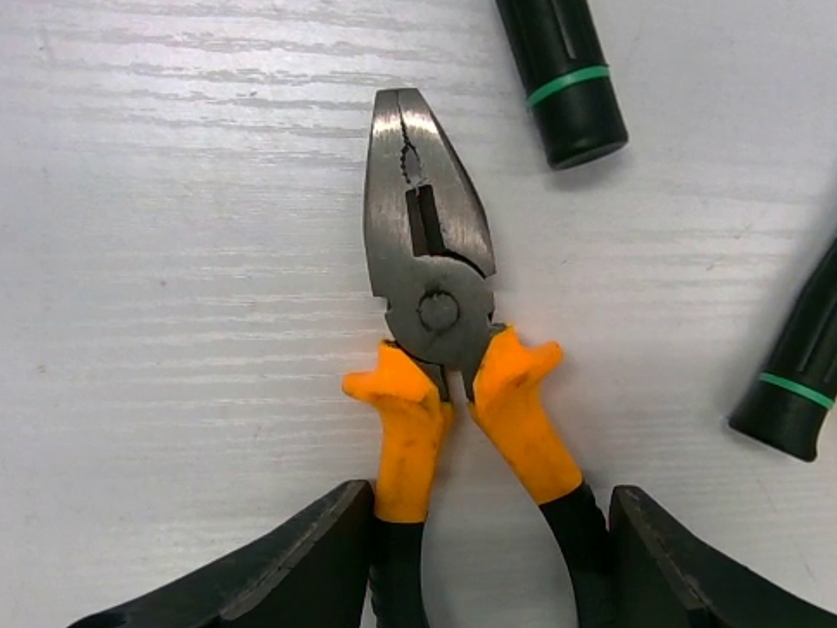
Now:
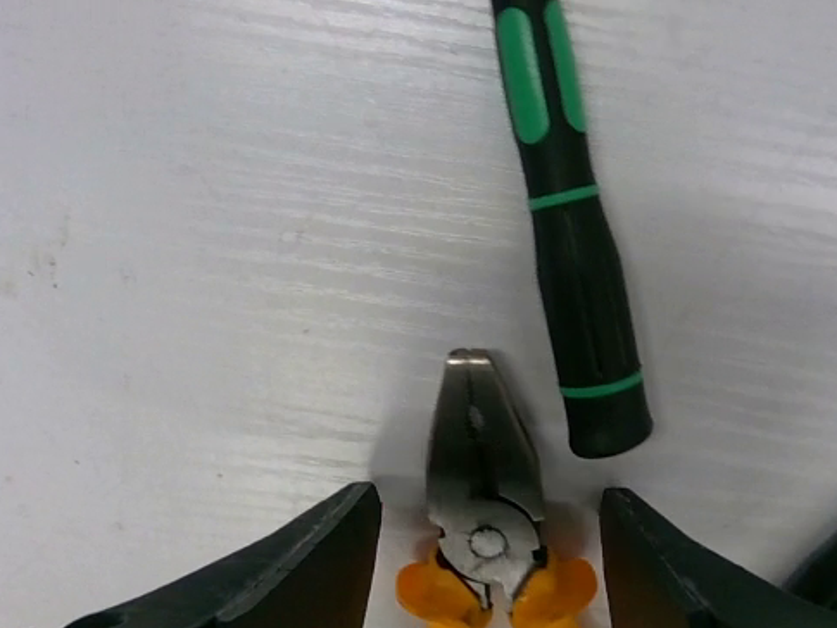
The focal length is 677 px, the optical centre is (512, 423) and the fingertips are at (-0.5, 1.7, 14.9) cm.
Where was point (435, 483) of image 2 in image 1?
[374, 245]
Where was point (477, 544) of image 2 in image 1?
[427, 314]
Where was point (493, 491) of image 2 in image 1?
[438, 246]
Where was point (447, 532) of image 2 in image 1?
[393, 304]
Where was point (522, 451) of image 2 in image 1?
[467, 193]
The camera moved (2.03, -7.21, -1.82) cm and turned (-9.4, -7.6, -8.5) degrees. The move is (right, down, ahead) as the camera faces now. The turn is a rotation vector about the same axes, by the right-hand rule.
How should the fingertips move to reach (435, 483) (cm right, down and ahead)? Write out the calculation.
In image 1: (374, 245)
Lens distortion: small
Without the rotation = (374, 245) rotated by (9.4, 7.6, 8.5) degrees = (497, 111)
Shift in y = 111 − 483 = -372 px
Pixels from centre = 111 − 423 = -312 px
Depth = (focal length × move down − pixels from centre × move ahead) / shift = (677 × (-7.21) − (-312) × (-1.82)) / (-372) = (-4881.17 − 567.84) / (-372) = -5449.01 / (-372) = 14.6 cm
Right of the camera = (x − centre x) × depth / focal length = (435 − 512) × 14.6 / 677 = -1.7 cm
Down from the camera = (y − centre y) × depth / focal length = (483 − 423) × 14.6 / 677 = 1.3 cm
Offset = (right, down, depth) − fingertips = (-1.7, 1.3, 14.6) − (-0.5, 1.7, 14.9) = (-1.2, -0.4, -0.3) cm
Between the fingers? yes
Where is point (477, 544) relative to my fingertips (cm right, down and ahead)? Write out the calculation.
In image 1: (427, 314)
Lens distortion: small
Without the rotation = (427, 314) rotated by (9.4, 7.6, 8.5) degrees = (542, 192)
Shift in y = 192 − 544 = -352 px
Pixels from centre = 192 − 423 = -231 px
Depth = (focal length × move down − pixels from centre × move ahead) / shift = (677 × (-7.21) − (-231) × (-1.82)) / (-352) = (-4881.17 − 420.42) / (-352) = -5301.59 / (-352) = 15.1 cm
Right of the camera = (x − centre x) × depth / focal length = (477 − 512) × 15.1 / 677 = -0.8 cm
Down from the camera = (y − centre y) × depth / focal length = (544 − 423) × 15.1 / 677 = 2.7 cm
Offset = (right, down, depth) − fingertips = (-0.8, 2.7, 15.1) − (-0.5, 1.7, 14.9) = (-0.3, 1.0, 0.2) cm
Between the fingers? yes
